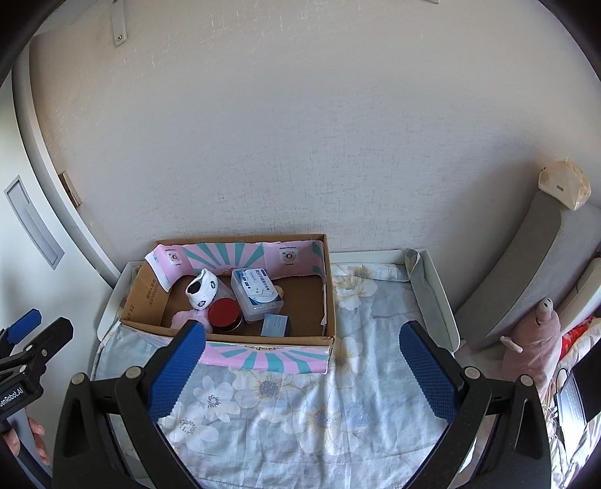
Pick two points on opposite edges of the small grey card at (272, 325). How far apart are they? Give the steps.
Real size ≈ 3.8 cm
Opposite edges: (262, 324), (287, 327)
Size in the image = √((287 − 262)² + (327 − 324)²) = 25 px
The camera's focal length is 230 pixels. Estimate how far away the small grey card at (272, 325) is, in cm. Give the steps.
Distance from the camera = focal length × real size ÷ size in the image = 230 × 3.8 ÷ 25 = 35.0 cm
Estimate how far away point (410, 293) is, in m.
0.394
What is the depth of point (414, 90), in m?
0.201
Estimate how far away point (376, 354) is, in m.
0.334
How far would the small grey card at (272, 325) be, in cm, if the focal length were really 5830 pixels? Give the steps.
Distance from the camera = focal length × real size ÷ size in the image = 5830 × 3.8 ÷ 25 = 886.2 cm
